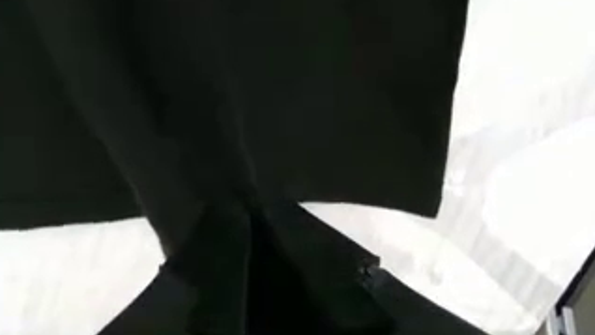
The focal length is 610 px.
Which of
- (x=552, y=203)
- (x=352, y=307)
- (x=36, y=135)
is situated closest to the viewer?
(x=352, y=307)

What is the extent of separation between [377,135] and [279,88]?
0.149ft

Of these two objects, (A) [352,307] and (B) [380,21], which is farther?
(B) [380,21]

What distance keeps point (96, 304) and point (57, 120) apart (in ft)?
0.271

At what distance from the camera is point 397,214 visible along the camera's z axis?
10.39 inches

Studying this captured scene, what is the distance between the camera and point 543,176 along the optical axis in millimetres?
283

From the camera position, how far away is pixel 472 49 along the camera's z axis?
0.785ft

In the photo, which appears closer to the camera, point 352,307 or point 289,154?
point 352,307

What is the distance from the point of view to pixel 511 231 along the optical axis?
0.960ft

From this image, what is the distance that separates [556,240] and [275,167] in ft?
0.498

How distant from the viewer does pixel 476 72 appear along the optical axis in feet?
0.802

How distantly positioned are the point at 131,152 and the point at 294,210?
0.118 m

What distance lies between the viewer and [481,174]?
0.271 m

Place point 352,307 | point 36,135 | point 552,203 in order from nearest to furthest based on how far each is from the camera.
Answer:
point 352,307, point 36,135, point 552,203

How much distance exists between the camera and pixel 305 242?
8.4cm

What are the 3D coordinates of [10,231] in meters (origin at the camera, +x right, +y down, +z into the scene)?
(-0.102, 0.023, 0.204)

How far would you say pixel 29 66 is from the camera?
0.586 ft

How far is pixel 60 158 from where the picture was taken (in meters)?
0.197

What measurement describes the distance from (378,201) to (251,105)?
7.3 centimetres

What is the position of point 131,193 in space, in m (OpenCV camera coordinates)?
(-0.059, 0.010, 0.212)

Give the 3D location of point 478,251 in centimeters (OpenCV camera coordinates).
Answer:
(7.8, 3.7, 29.2)

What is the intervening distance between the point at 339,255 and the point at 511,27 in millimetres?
187
